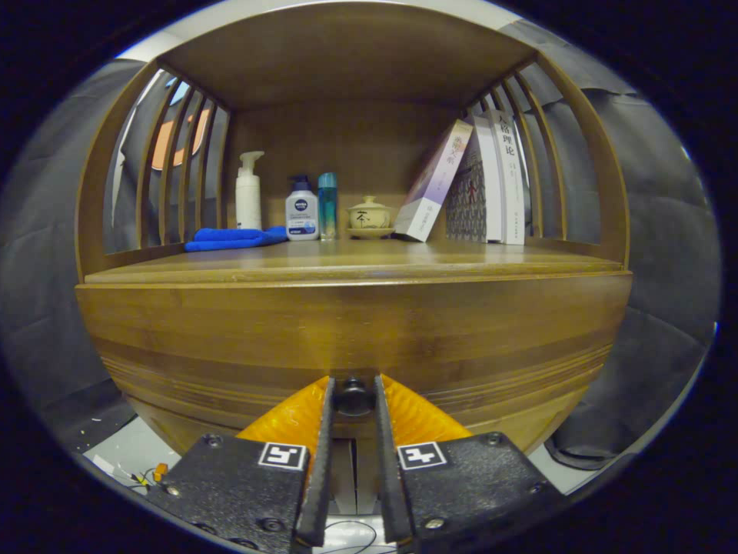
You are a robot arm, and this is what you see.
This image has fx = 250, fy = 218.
Relative to the camera, the folded blue cloth at [232, 238] is deeper than the small dark round knob at [354, 395] by 0.20m.
Weighing the white pump bottle at [248, 192] against the countertop at [348, 265] for camera distance, the nearer is the countertop.
In this image, the depth of point [474, 163] is roughly 0.32m.
Of point [522, 218] and the lidded cup at [369, 215], the camera is closer to point [522, 218].
Measured from the camera, the farther of point [250, 212] and point [248, 353] is point [250, 212].
From where the picture was taken, point [450, 221] is about 0.45m away.
